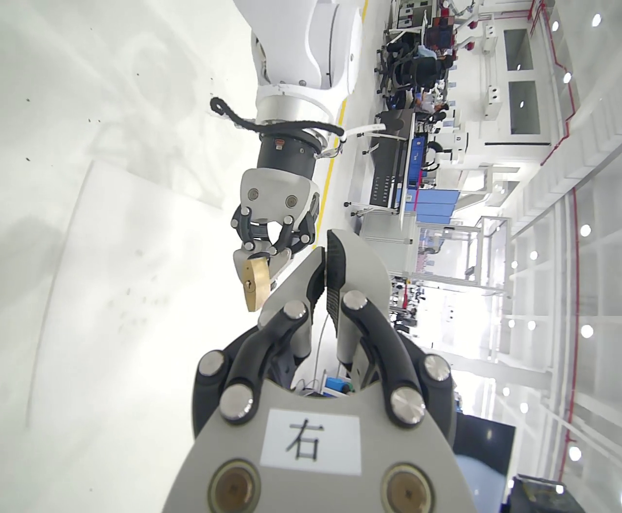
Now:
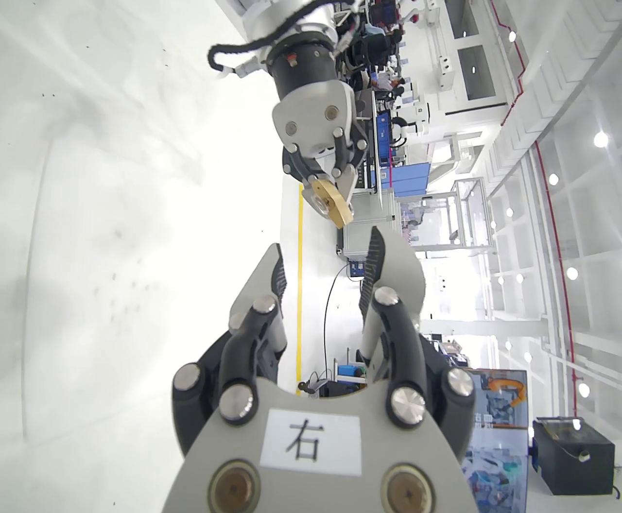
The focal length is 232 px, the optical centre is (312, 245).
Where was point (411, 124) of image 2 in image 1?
[447, 151]
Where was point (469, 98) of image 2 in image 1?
[512, 132]
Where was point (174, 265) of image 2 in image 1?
[185, 282]
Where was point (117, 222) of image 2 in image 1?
[141, 241]
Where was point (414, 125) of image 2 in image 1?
[449, 153]
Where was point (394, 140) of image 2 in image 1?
[427, 163]
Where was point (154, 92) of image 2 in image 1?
[194, 119]
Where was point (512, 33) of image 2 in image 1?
[567, 74]
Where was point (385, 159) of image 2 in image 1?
[413, 182]
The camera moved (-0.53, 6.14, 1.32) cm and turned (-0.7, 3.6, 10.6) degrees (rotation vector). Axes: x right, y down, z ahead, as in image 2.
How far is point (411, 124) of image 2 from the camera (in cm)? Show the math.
Match in image 1: (447, 151)
Lens distortion: small
Corrected for the turn = (447, 151) rotated by (0.7, -3.6, -10.6) degrees = (410, 129)
Disparity in y = 129 - 124 = 5 px, too small to triangulate
Depth ≈ 372.4 cm
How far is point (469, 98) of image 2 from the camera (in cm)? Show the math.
Match in image 1: (512, 132)
Lens distortion: too large to triangulate
Depth ≈ 575.2 cm
